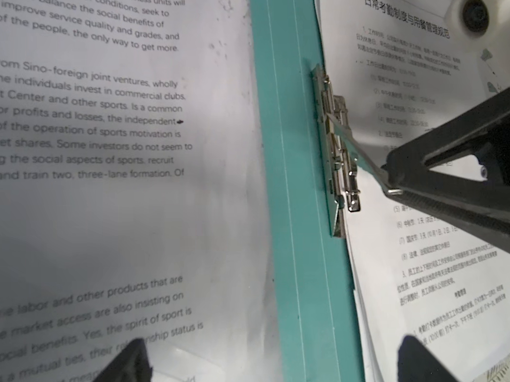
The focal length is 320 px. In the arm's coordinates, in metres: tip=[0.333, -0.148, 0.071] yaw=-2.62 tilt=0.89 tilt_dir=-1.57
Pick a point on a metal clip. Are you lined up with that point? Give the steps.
Metal clip: pixel (337, 152)
Where the gripper would land if it went straight down: (201, 328)
Gap right in the picture ≈ 0.077 m
Gap up in the picture ≈ 0.086 m
Picture right, in the arm's axes = (cos(yaw), sin(yaw)) = (cos(-2.62), sin(-2.62)) = (-0.867, -0.498)
Picture up, in the arm's axes = (-sin(yaw), cos(yaw)) = (0.498, -0.867)
Move = gap right × picture right + gap up × picture up = 0.077 × (-0.867, -0.498) + 0.086 × (0.498, -0.867) = (-0.024, -0.113) m
Target = tip + move = (0.333, -0.148) + (-0.024, -0.113) = (0.309, -0.261) m
Length of the move = √((-0.024)² + (-0.113)²) = 0.116 m
Lined up (within 0.02 m)? 0.116 ≥ 0.02, so no
